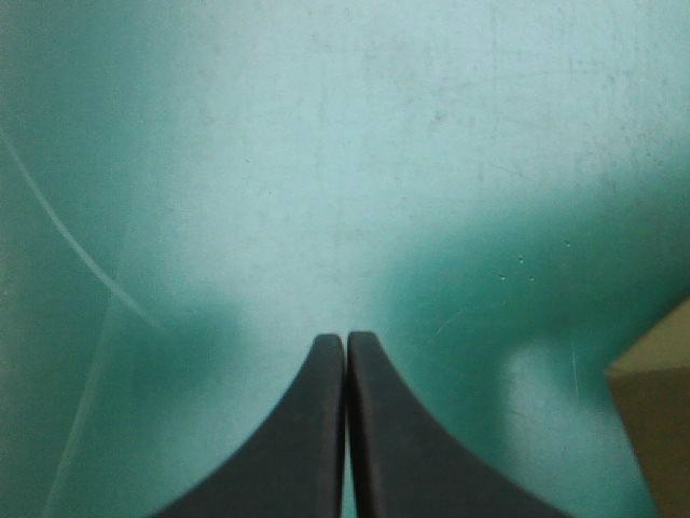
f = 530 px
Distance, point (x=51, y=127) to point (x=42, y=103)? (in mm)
10 millimeters

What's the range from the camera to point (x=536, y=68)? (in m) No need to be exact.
0.28 meters

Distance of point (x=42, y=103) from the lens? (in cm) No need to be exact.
20 centimeters

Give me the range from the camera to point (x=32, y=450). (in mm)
186 millimeters

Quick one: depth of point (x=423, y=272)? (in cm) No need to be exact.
25 centimeters

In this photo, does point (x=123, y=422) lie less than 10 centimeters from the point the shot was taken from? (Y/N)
N

